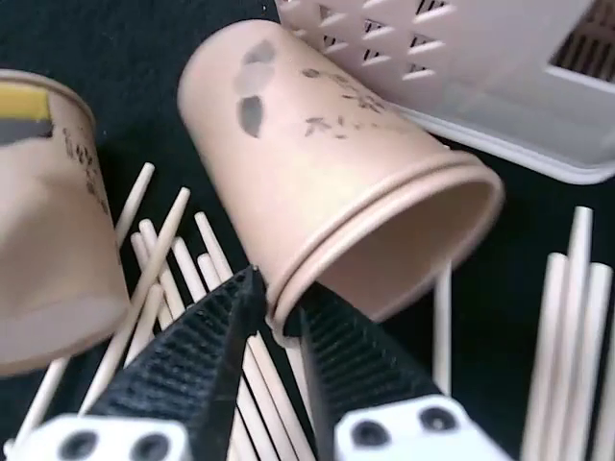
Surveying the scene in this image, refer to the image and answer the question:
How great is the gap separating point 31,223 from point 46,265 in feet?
0.045

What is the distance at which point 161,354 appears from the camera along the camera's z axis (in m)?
0.095

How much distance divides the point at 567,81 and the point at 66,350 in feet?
0.620

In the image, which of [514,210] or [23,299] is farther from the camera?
[514,210]

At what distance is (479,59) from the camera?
0.132m

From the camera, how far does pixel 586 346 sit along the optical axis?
153 millimetres

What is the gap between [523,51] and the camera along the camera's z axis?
121mm

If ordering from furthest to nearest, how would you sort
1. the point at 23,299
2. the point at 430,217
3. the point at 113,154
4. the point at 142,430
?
1. the point at 113,154
2. the point at 430,217
3. the point at 23,299
4. the point at 142,430

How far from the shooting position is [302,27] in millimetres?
157

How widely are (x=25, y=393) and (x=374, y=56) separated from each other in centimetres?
19.5

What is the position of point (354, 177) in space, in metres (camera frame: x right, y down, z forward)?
(0.013, -0.012, 0.110)

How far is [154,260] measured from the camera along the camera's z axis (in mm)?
181

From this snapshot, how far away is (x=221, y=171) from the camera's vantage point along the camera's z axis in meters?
0.144

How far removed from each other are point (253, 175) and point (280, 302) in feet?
0.128

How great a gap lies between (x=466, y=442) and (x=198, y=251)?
0.134 m

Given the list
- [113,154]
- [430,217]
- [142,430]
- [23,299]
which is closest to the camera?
[142,430]

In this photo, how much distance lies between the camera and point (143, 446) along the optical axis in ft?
0.241

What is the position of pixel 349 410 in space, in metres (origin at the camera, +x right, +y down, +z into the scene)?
(0.009, 0.036, 0.083)

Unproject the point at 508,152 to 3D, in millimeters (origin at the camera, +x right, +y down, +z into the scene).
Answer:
(80, -28, 170)

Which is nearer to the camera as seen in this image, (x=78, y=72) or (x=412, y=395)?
(x=412, y=395)

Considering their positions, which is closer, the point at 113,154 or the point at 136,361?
the point at 136,361

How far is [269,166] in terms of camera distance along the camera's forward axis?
0.413 feet

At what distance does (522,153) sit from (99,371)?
188mm
